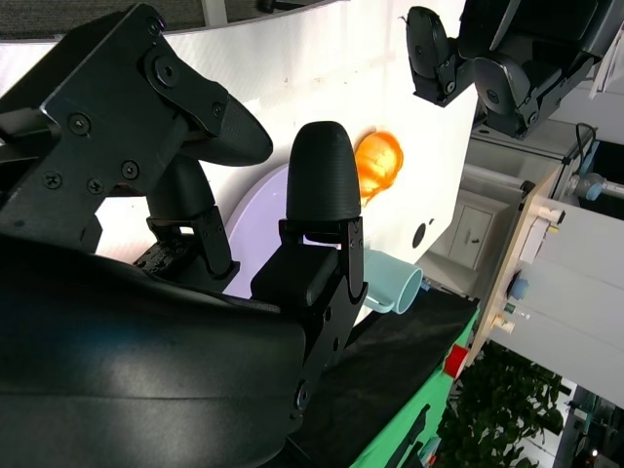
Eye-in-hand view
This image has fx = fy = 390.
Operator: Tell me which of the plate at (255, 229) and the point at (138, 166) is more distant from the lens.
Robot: the plate at (255, 229)
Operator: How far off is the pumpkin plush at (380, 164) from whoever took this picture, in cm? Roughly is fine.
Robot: 48cm
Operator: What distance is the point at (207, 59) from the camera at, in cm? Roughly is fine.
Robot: 28cm
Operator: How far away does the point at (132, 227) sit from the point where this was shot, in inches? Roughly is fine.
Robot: 11in
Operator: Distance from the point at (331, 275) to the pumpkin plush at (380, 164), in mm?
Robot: 380mm
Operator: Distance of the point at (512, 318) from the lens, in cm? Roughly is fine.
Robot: 246cm
